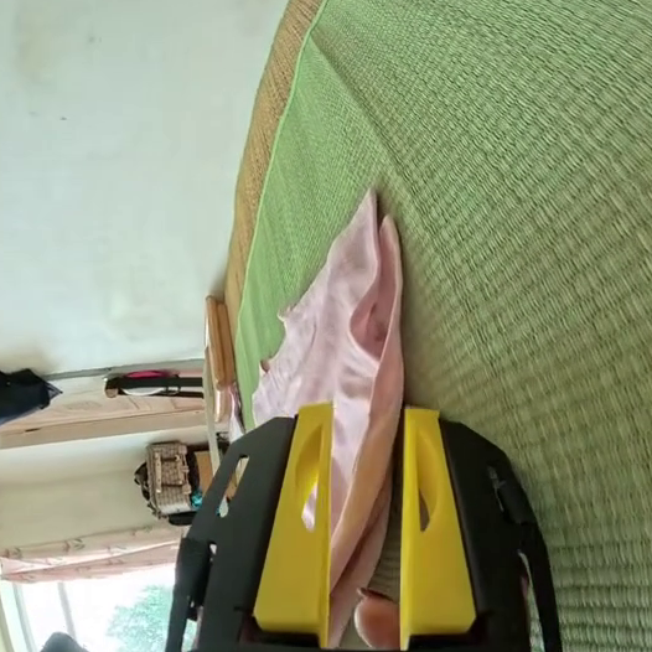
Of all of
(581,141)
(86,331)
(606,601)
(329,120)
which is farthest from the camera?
(86,331)

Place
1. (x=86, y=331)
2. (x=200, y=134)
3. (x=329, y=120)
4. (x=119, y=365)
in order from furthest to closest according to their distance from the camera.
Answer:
(x=119, y=365), (x=86, y=331), (x=200, y=134), (x=329, y=120)

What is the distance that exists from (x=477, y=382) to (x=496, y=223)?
6.0 centimetres

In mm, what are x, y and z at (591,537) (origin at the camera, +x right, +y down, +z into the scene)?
(77, 56, 67)

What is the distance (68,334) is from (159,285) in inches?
16.78

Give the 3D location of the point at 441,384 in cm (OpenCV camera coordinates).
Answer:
(4.9, 2.4, 14.1)

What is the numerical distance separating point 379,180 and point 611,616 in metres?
0.226

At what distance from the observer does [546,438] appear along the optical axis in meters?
0.090

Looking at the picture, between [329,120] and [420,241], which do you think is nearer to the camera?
[420,241]

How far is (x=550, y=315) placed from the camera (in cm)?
9.4

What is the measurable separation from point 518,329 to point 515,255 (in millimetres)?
25

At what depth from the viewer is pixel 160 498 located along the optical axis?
2.086 m

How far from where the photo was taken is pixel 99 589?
213.8cm

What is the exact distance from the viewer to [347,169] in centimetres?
24.5

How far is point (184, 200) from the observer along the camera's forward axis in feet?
2.700

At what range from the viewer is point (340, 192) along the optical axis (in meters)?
0.259

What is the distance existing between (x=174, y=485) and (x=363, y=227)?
8.233ft

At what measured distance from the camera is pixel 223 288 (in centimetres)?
112.2

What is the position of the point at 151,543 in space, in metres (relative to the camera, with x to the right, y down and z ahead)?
(-1.555, 1.720, 2.360)

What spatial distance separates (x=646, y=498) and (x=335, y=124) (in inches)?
12.14

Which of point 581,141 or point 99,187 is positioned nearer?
point 581,141

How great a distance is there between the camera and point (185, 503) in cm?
215.4

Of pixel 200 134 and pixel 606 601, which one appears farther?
pixel 200 134
